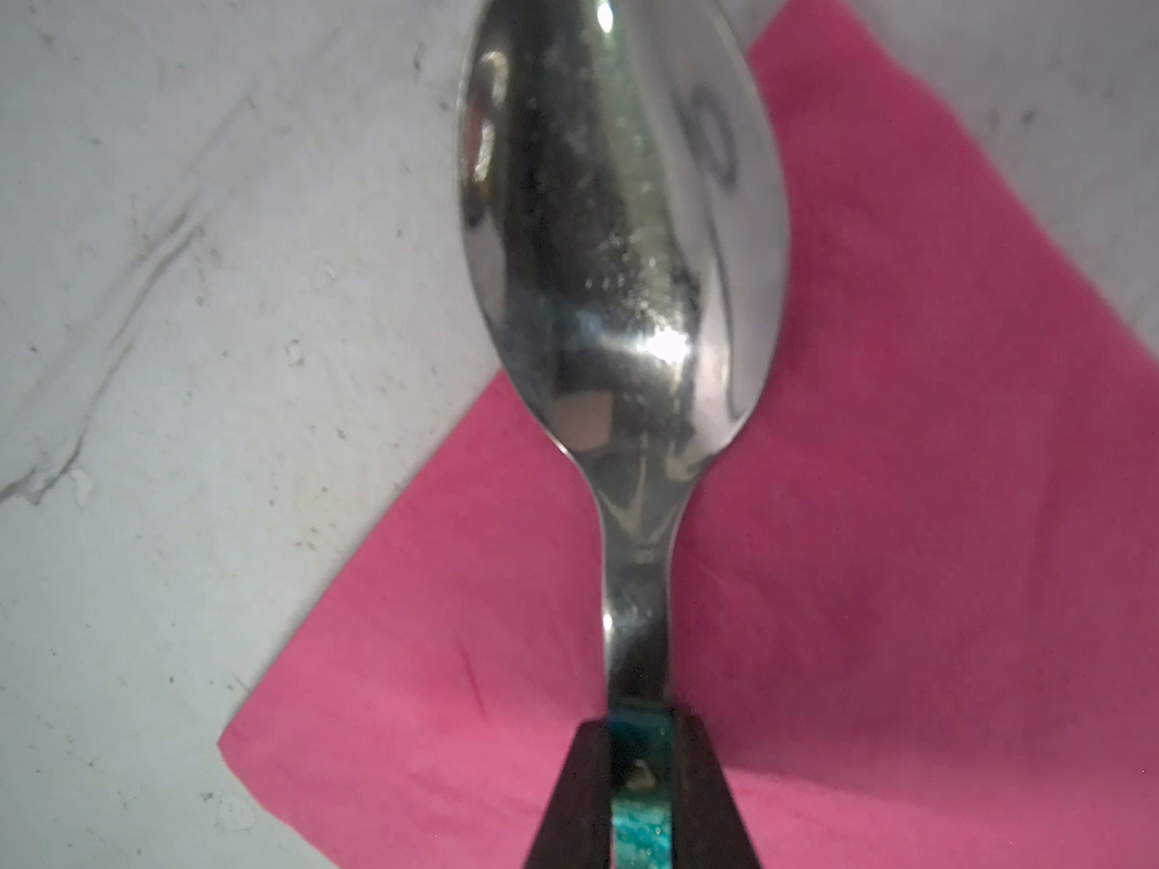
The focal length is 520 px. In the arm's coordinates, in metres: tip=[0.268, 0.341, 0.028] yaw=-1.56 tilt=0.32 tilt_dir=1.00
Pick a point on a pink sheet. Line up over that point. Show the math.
Pink sheet: pixel (1032, 652)
Spot straight below the gripper: (629, 743)
Error right in the picture ≈ 0.061 m
Error up in the picture ≈ 0.024 m
Picture right, in the arm's axes = (cos(yaw), sin(yaw)) = (cos(-1.56), sin(-1.56)) = (0.011, -1.000)
Picture up, in the arm's axes = (-sin(yaw), cos(yaw)) = (1.000, 0.011)
Move = error right × picture right + error up × picture up = 0.061 × (0.011, -1.000) + 0.024 × (1.000, 0.011) = (0.025, -0.061) m
New position = tip + move = (0.268, 0.341) + (0.025, -0.061) = (0.293, 0.280) m
Length of the move = √(0.025² + (-0.061)²) = 0.066 m
Lined up before moving (within 0.02 m)? 0.066 ≥ 0.02, so no
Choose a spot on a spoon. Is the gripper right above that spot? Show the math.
Spoon: pixel (621, 177)
Spot straight below the gripper: (629, 743)
Error right in the picture ≈ 0.000 m
Error up in the picture ≈ 0.087 m
Picture right, in the arm's axes = (cos(yaw), sin(yaw)) = (cos(-1.56), sin(-1.56)) = (0.011, -1.000)
Picture up, in the arm's axes = (-sin(yaw), cos(yaw)) = (1.000, 0.011)
Move = error right × picture right + error up × picture up = 0.000 × (0.011, -1.000) + 0.087 × (1.000, 0.011) = (0.087, 0.001) m
New position = tip + move = (0.268, 0.341) + (0.087, 0.001) = (0.355, 0.342) m
Length of the move = √(0.087² + 0.001²) = 0.087 m
Lined up (within 0.02 m)? 0.087 ≥ 0.02, so no
